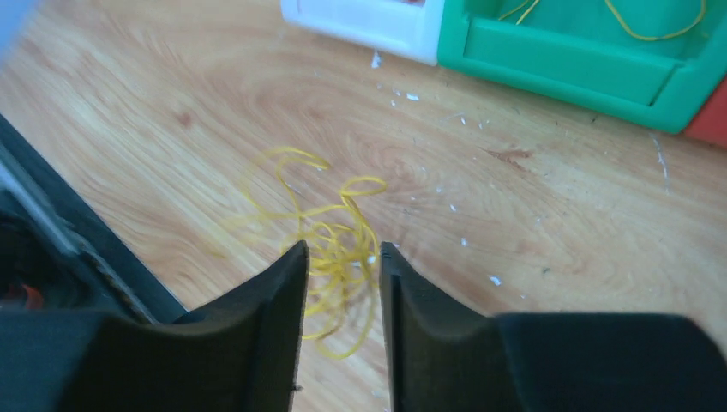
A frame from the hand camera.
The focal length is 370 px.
**Question:** Looking at this photo, what's the depth of the surface at x=249, y=341?
**Answer:** 2.8 in

**Question:** Find the distance between the surface at x=288, y=309 and the camera.
**Answer:** 4.3 in

**Question:** In this picture, how far from the camera is the surface at x=315, y=395?
**Answer:** 8.7 in

